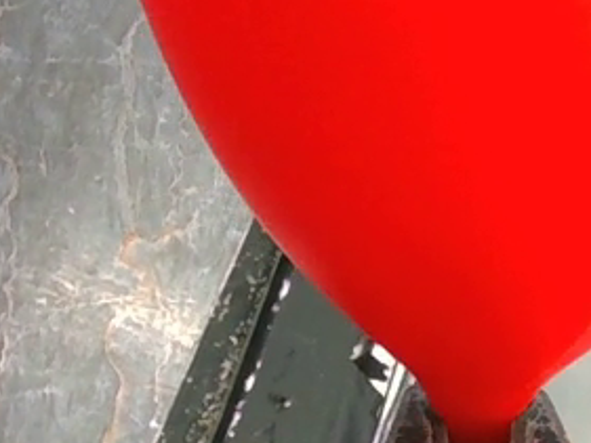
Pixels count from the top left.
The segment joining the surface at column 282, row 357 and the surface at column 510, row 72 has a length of 30.9 centimetres.
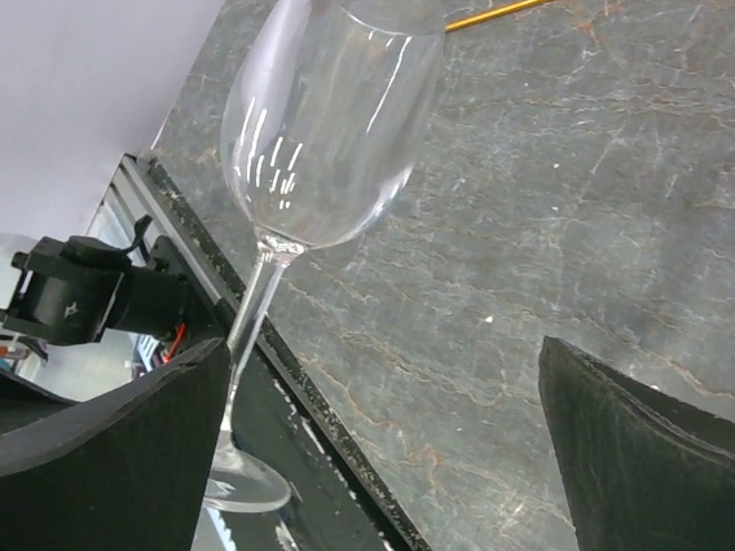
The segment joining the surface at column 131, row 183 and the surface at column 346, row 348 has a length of 47.2 centimetres.
